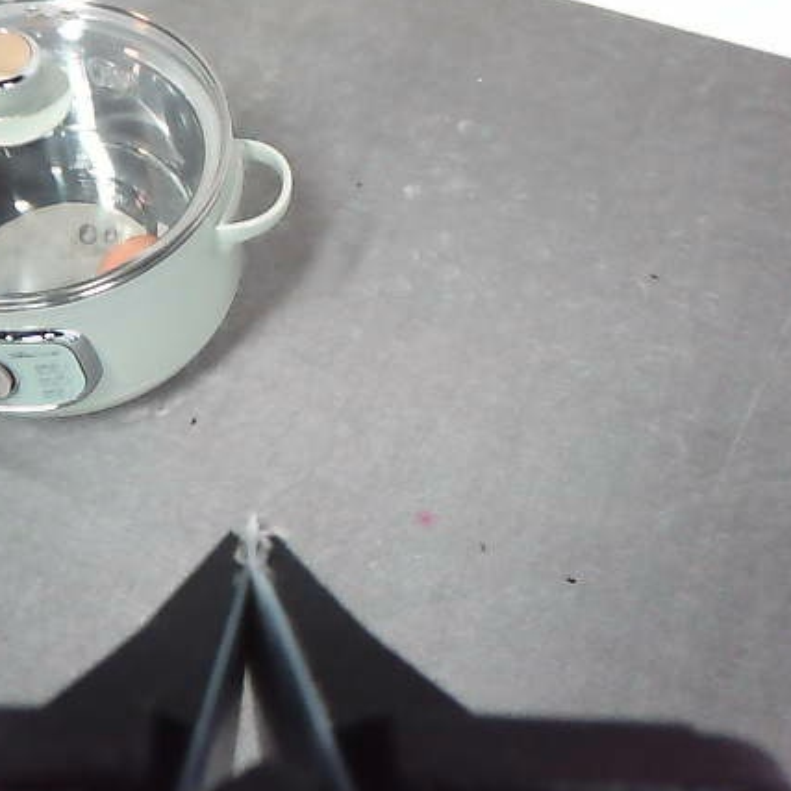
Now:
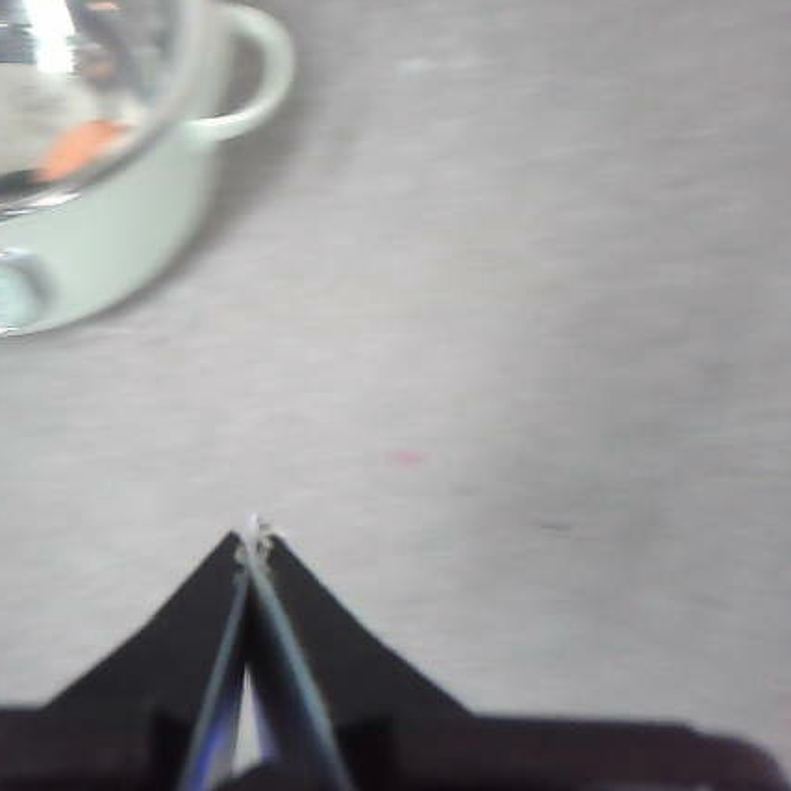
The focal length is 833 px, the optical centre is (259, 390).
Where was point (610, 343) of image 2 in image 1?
[605, 413]
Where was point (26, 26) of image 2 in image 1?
[81, 171]
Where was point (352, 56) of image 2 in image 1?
[361, 185]
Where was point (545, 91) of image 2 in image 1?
[531, 205]
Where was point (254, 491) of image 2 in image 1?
hidden
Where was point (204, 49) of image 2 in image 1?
[227, 171]
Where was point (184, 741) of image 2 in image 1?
on the gripper
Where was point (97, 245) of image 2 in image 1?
[141, 329]
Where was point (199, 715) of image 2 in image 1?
on the gripper
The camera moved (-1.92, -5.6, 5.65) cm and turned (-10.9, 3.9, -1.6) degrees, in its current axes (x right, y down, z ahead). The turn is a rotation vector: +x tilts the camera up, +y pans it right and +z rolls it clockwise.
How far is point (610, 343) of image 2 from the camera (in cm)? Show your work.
Match in image 1: (605, 413)
Lens distortion: small
Corrected for the turn = (605, 413) rotated by (10.9, -3.9, 1.6) degrees = (545, 264)
Shift in y = 264 - 343 = -79 px
Pixels from centre = 264 - 390 = -126 px
Depth = (focal length * move down - pixels from centre * move ahead) / shift = (833 * (-5.6) - (-126) * 5.65) / (-79) = (-4664.8 - (-711.9)) / (-79) = -3952.9 / (-79) = 50.0 cm
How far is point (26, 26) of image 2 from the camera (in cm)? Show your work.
Match in image 1: (81, 171)
Lens distortion: small
Corrected for the turn = (81, 171) rotated by (10.9, -3.9, 1.6) degrees = (14, -22)
Shift in y = -22 - 26 = -48 px
Pixels from centre = -22 - 390 = -412 px
Depth = (focal length * move down - pixels from centre * move ahead) / shift = (833 * (-5.6) - (-412) * 5.65) / (-48) = (-4664.8 - (-2327.8)) / (-48) = -2337 / (-48) = 48.7 cm
